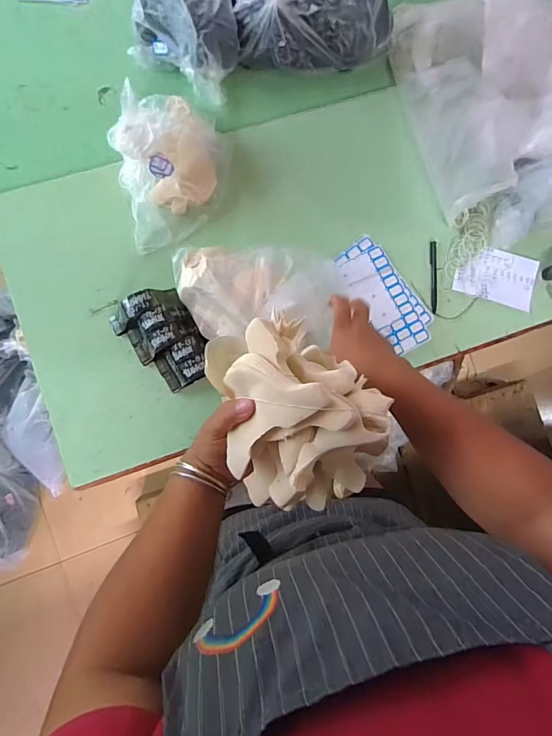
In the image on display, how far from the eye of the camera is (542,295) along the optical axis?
2.596 ft

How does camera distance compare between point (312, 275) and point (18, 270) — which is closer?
point (312, 275)

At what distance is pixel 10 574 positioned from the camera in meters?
1.258

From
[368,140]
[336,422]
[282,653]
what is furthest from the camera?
[368,140]

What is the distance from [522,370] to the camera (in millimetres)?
1549

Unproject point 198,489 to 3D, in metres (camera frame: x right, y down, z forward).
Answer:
(-0.078, 0.121, 0.413)

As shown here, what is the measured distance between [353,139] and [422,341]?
0.407 metres

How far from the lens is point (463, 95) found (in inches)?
29.13

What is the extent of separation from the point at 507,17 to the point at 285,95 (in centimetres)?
43.6

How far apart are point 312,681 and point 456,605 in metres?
0.091

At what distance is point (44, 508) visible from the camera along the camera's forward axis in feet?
4.359

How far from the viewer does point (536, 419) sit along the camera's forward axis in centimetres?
138.3

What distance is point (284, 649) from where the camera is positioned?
0.229 meters

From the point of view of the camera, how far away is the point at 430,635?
209 millimetres

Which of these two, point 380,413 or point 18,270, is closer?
point 380,413

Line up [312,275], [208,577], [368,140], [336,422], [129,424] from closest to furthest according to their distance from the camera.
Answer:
[336,422] < [208,577] < [312,275] < [129,424] < [368,140]

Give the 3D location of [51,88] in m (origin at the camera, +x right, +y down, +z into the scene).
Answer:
(-0.403, -0.501, 0.741)

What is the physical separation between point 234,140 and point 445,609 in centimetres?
78.7

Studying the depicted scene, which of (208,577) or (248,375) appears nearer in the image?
(248,375)

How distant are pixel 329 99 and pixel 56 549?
147.9 centimetres

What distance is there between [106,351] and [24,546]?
0.948 metres

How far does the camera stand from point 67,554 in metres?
1.355

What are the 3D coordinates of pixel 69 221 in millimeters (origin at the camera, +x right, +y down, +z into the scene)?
(-363, -257, 727)
